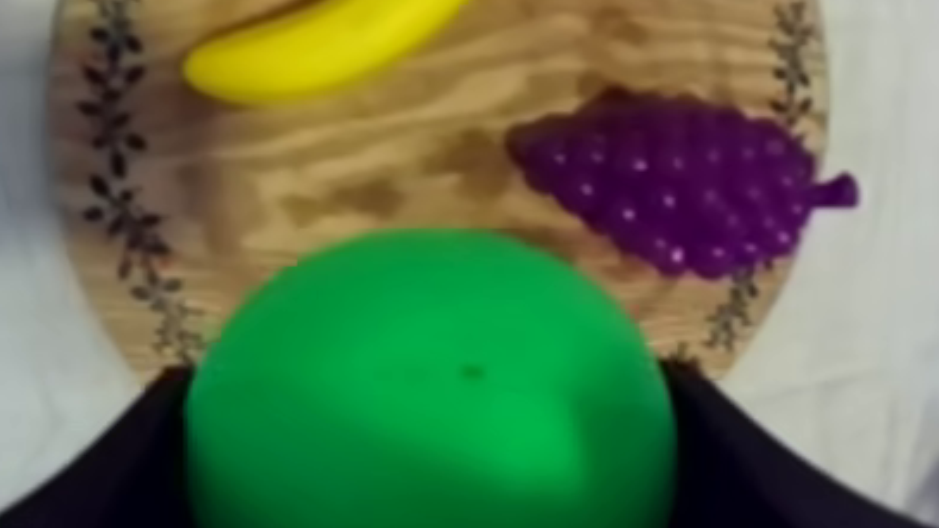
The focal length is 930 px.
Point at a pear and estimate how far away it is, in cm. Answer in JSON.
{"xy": [433, 431], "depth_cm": 10.6}
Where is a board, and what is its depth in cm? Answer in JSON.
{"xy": [324, 177], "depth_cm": 35.3}
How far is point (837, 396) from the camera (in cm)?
44.1
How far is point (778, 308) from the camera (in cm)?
42.0
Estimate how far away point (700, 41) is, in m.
0.377
